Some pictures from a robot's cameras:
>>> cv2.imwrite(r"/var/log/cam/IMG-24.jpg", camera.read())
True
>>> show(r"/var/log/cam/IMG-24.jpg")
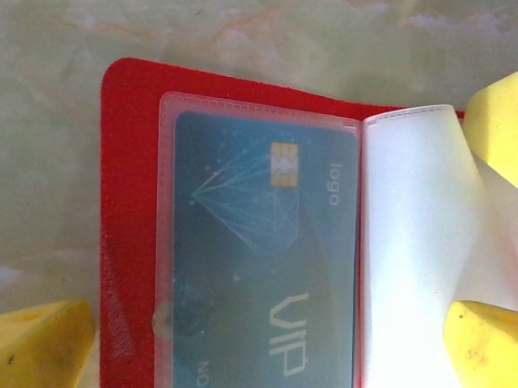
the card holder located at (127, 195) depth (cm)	7.3
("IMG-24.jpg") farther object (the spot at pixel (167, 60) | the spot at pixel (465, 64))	spot at pixel (465, 64)
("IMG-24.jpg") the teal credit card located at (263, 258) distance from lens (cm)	9.2
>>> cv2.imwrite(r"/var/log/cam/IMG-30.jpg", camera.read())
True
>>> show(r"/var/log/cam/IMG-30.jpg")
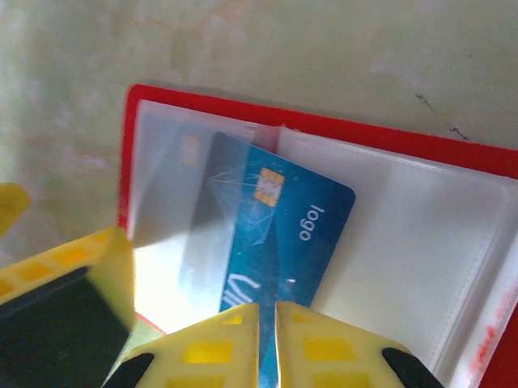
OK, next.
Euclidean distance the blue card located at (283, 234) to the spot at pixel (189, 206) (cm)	4.3
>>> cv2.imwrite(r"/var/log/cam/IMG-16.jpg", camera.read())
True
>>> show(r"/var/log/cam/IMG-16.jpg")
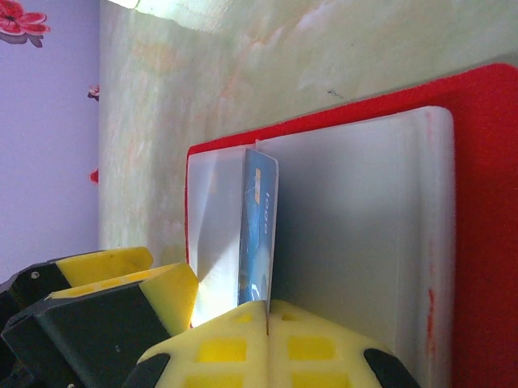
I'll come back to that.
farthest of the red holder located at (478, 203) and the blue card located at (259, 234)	blue card
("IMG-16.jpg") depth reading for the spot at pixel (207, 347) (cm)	7.1
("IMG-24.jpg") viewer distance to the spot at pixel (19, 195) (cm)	9.3
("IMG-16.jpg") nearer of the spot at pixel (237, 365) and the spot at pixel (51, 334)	spot at pixel (237, 365)
